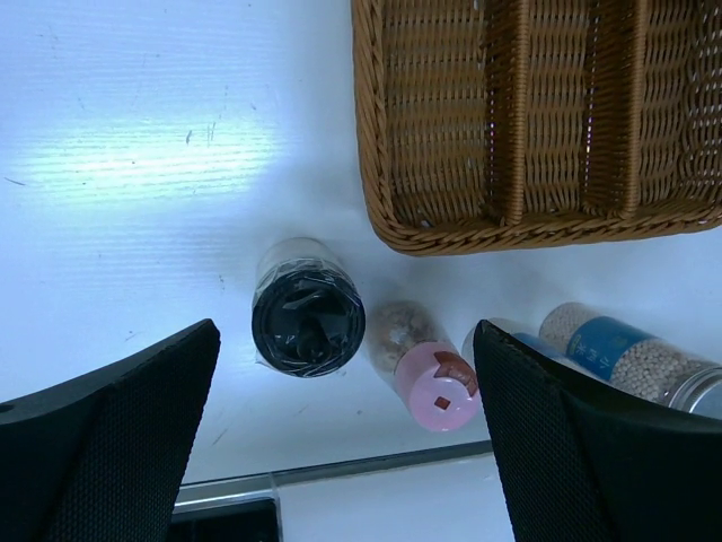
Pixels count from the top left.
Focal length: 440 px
What is the depth value of the spot at (31, 76), in meters? Digits only.
0.280
Determine whether the spot at (306, 468) is positioned at a distance of less than 0.7 metres from the camera. Answer yes or no.
Yes.
Range to the spot at (161, 453), in meters? Digits only.
0.107
Tell me the distance between the camera and the spot at (342, 125). Use meters. Digits only.
0.322
Given the spot at (539, 521) and the spot at (297, 503), return the one closer to the camera.
spot at (539, 521)
From where this photo was taken, how far away is the spot at (314, 411), in meters? Digits only.
0.368
